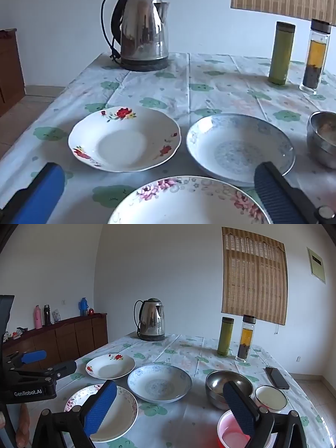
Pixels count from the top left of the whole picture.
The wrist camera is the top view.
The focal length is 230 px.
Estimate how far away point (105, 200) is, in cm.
27.0
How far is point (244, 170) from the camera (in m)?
0.313
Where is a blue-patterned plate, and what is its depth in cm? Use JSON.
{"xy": [240, 147], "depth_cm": 36.3}
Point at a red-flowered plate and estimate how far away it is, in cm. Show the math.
Pixel: (124, 137)
Edges: (67, 140), (181, 138)
Span in pixels = sqrt((181 - 67)**2 + (140 - 138)**2) = 114 px
Actual span ~ 17.9 cm
Depth = focal length * actual span / span in pixels = 230 * 17.9 / 114 = 36.1 cm
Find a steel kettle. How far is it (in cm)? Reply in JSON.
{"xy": [140, 30], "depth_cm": 67.5}
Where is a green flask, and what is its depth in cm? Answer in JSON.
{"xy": [281, 54], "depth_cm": 59.6}
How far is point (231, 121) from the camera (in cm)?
40.7
